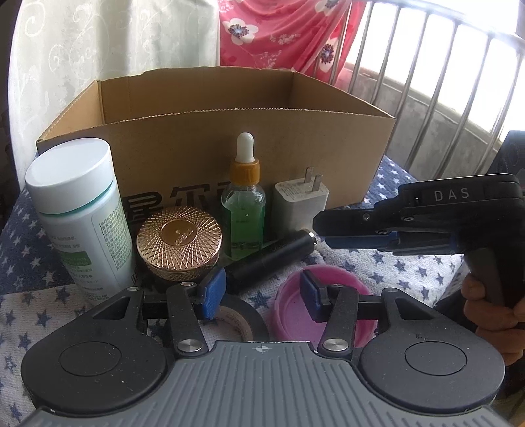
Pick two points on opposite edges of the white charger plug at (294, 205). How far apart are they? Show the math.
Actual size ≈ 5.1 cm
Edges: (271, 217), (329, 190)
Size in the image = √((329 - 271)² + (217 - 190)²) = 64 px
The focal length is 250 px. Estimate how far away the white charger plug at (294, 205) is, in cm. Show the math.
Depth = focal length × actual size / size in the image = 250 × 5.1 / 64 = 19.9 cm
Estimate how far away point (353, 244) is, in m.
0.158
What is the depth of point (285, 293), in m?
0.157
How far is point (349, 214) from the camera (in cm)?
14.7
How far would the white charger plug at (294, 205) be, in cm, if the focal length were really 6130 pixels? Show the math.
Depth = focal length × actual size / size in the image = 6130 × 5.1 / 64 = 488.5 cm
